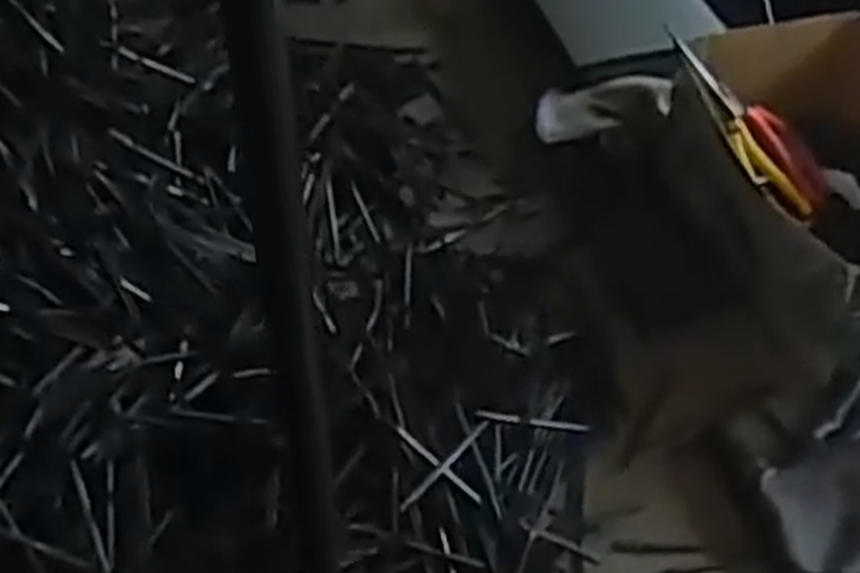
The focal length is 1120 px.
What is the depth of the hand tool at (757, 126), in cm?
88.1
